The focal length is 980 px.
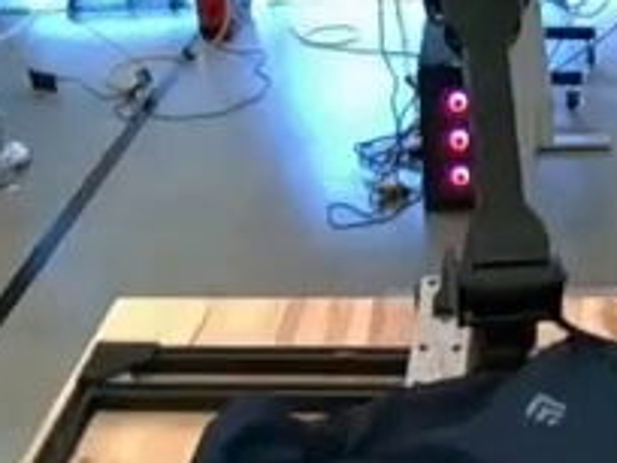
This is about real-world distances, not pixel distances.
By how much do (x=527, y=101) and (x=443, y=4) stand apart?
0.110m

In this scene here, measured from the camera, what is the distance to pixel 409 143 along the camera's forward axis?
353.9 cm

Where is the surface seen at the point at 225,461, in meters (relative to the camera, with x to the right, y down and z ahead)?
(-0.057, 0.162, 0.686)

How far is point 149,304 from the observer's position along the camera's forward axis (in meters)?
1.033

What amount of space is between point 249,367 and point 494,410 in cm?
26.1

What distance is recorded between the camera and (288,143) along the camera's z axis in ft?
11.962

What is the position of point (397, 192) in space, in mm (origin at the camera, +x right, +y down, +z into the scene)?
(298, -123, 3221)

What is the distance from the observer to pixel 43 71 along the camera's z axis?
14.604 feet

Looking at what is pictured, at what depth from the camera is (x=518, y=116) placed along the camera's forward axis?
0.815 m

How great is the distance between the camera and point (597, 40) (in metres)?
4.305

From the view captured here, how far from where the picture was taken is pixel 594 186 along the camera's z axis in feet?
10.277

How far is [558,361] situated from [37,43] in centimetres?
450.4

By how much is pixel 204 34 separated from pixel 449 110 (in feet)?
6.966

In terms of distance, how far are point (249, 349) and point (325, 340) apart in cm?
7.2

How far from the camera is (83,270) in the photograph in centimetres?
301.4

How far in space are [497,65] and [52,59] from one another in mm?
4158

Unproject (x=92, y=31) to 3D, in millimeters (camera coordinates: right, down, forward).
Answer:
(-1008, -933, 4971)

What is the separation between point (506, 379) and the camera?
0.756 metres
